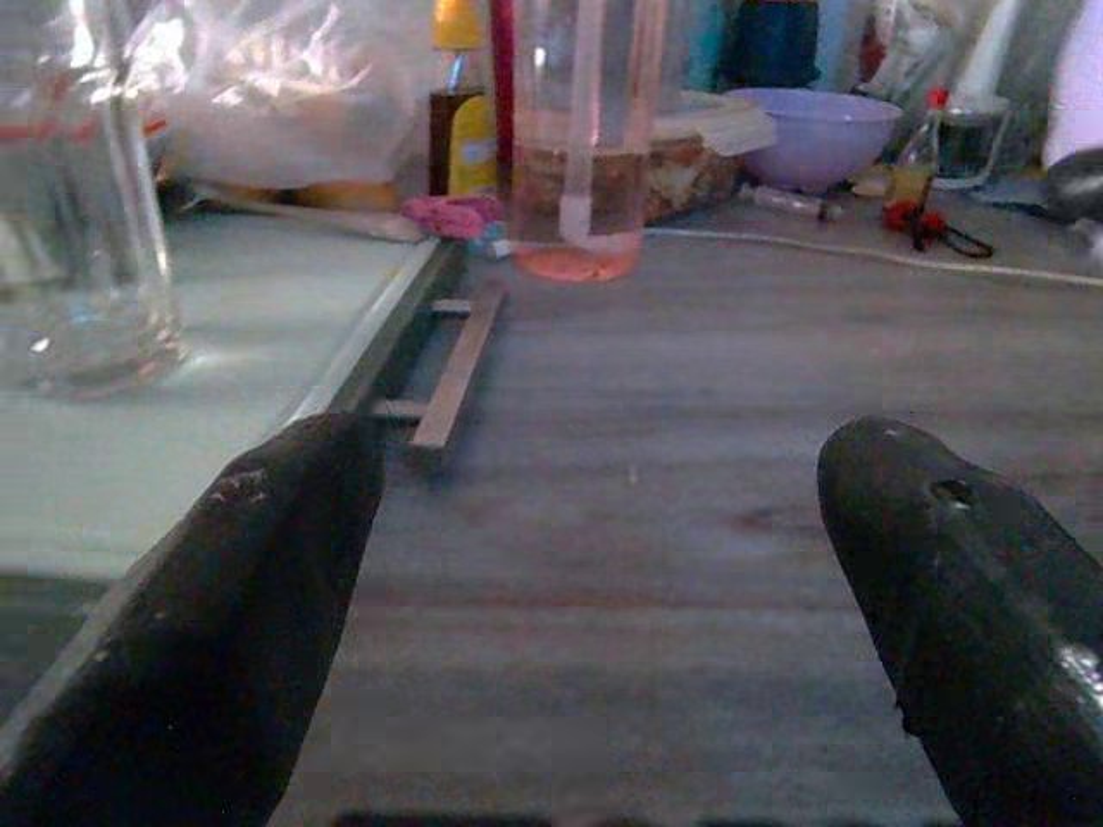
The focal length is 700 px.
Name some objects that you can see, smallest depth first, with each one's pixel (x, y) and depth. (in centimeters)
- clear glass jar: [88, 307], 21.5 cm
- clear plastic bottle: [588, 71], 32.4 cm
- pink cloth: [457, 217], 36.2 cm
- clear plastic bag: [250, 93], 36.5 cm
- clear plastic bottle: [912, 178], 47.6 cm

